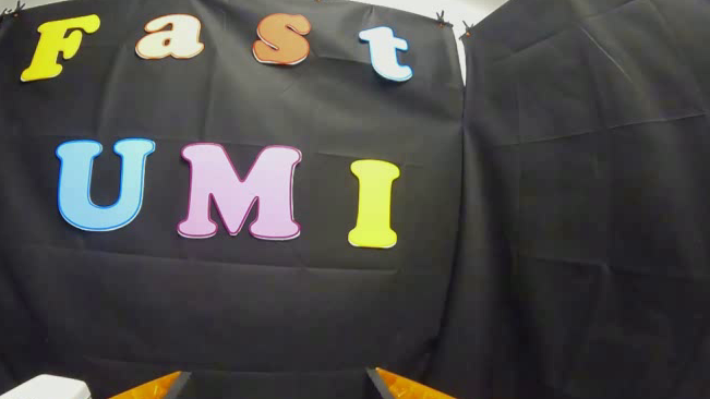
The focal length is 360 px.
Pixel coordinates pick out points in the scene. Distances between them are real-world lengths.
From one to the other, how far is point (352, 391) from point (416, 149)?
944mm

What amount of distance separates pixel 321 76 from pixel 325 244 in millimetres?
655

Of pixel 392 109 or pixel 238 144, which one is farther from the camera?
pixel 392 109

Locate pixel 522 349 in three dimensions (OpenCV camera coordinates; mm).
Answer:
(482, 443, 819)

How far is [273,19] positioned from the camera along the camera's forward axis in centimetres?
117.9

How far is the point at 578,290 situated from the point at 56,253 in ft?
4.733

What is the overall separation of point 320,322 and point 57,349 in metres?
0.869

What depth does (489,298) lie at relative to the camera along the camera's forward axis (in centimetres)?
100.6

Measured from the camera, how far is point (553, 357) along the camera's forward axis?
0.709 metres

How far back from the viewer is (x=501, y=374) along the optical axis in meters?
0.855

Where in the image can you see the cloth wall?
(613, 203)

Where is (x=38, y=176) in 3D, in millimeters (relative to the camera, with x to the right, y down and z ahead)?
(-996, -117, 814)

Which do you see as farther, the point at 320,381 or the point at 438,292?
the point at 438,292

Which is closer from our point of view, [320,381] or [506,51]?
[320,381]

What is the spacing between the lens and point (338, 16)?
1259mm

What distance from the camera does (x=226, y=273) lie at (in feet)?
3.086

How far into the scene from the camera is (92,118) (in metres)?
0.911

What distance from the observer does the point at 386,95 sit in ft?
4.018
